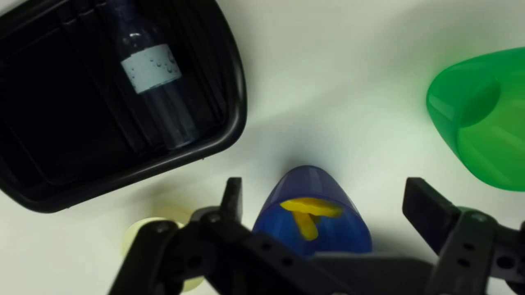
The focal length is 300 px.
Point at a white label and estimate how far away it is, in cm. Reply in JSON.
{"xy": [152, 67], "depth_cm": 21.1}
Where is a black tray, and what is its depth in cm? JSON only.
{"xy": [53, 114], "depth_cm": 27.2}
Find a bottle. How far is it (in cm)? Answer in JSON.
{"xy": [168, 110], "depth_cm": 23.0}
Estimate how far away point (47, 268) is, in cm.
34.3
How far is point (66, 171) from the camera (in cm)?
29.3
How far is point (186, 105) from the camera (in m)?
0.238
